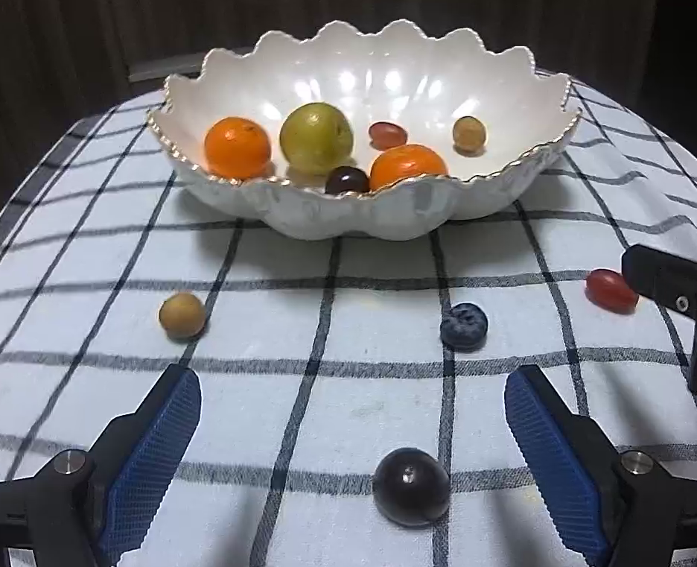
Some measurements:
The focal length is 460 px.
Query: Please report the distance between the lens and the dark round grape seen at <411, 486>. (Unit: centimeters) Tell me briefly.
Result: 13.9cm from the camera.
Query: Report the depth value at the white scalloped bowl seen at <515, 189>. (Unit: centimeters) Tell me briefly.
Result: About 22.1cm.
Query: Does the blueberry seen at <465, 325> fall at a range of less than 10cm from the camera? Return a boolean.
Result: False
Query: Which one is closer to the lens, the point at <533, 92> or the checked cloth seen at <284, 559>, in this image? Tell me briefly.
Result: Closer: the checked cloth seen at <284, 559>
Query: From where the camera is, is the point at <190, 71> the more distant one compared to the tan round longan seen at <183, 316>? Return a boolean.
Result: True
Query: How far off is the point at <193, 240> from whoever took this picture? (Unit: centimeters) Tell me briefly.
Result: I'd say 27.0cm.
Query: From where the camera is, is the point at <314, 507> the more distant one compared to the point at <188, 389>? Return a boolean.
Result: True
